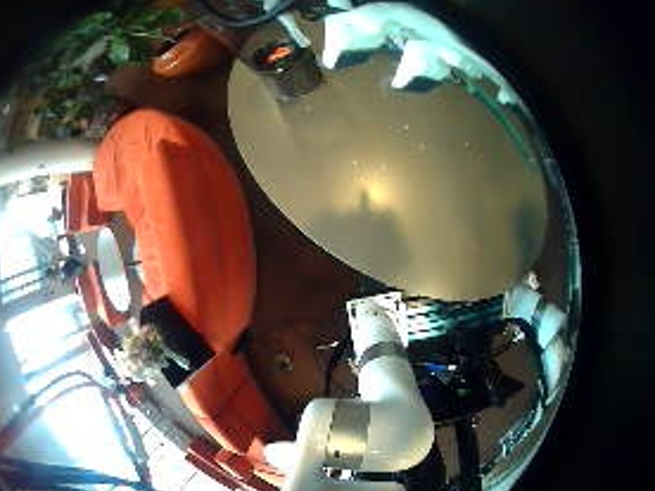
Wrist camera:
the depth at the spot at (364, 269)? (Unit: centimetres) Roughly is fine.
34
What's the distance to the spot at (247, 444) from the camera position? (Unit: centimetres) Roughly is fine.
77
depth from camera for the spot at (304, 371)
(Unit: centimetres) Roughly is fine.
117
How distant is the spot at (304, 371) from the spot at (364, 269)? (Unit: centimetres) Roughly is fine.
125
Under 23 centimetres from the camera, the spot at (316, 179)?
No.
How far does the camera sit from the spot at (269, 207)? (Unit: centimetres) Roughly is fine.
109
